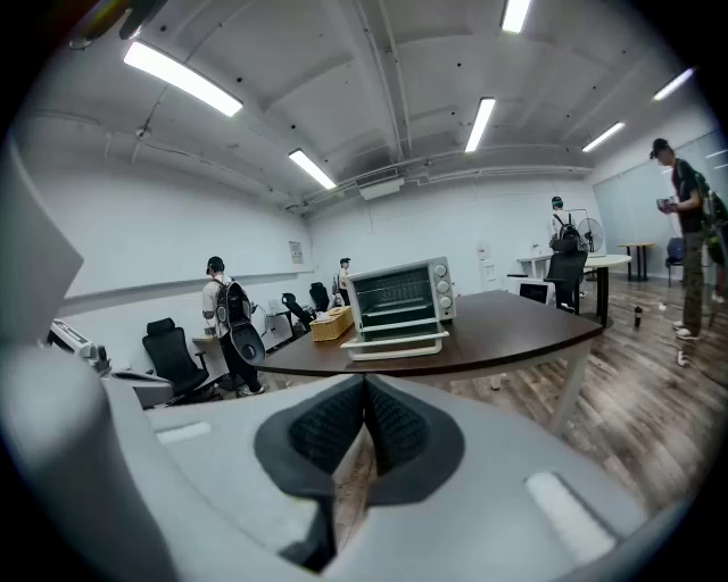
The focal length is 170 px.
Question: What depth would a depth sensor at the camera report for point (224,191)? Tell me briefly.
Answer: 2.17 meters, roughly.

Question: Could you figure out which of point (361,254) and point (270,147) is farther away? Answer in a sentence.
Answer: Point (361,254) sits farther back.

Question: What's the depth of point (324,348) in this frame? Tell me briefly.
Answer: Roughly 0.69 meters.

